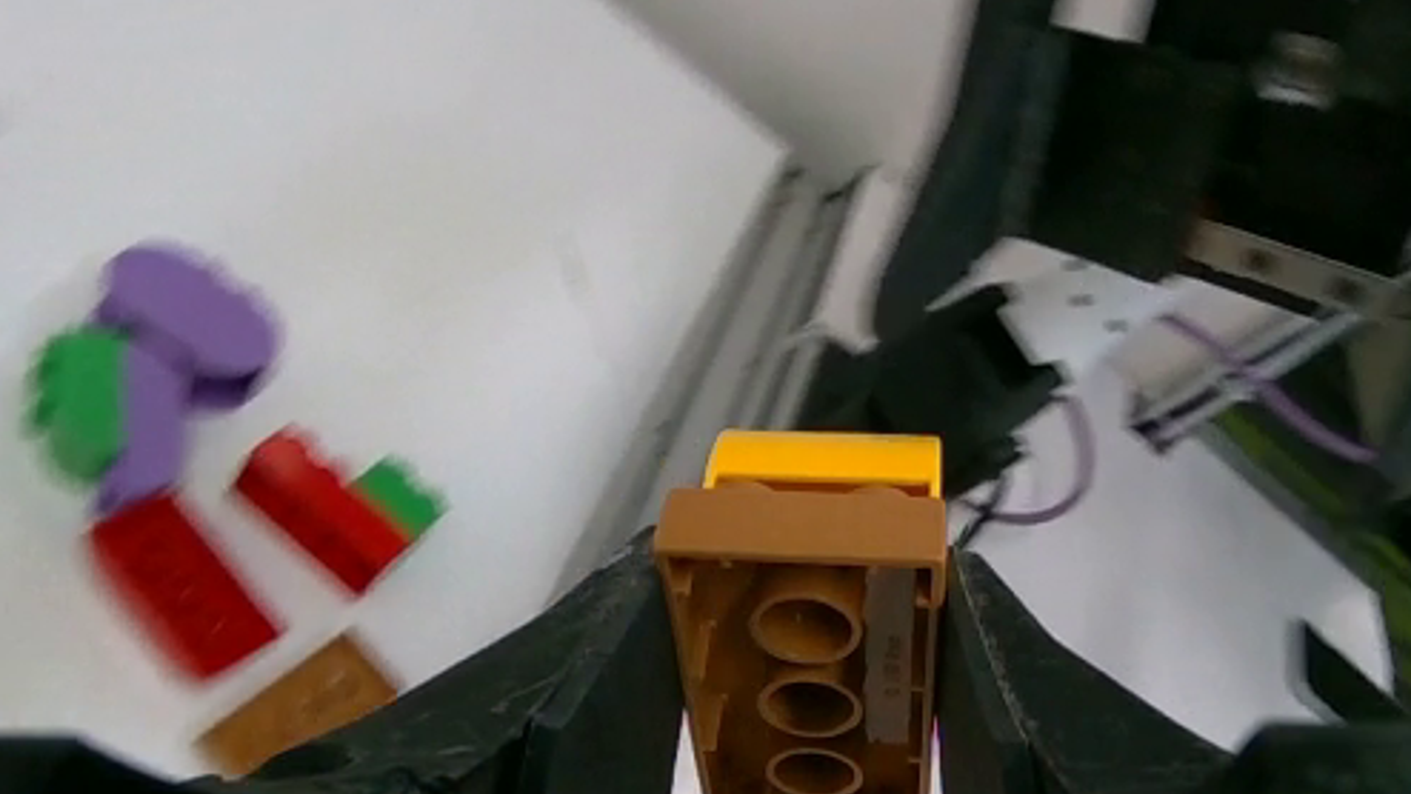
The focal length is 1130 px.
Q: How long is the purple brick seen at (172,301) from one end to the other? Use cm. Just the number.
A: 6.5
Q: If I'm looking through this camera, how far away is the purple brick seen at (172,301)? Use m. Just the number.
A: 0.410
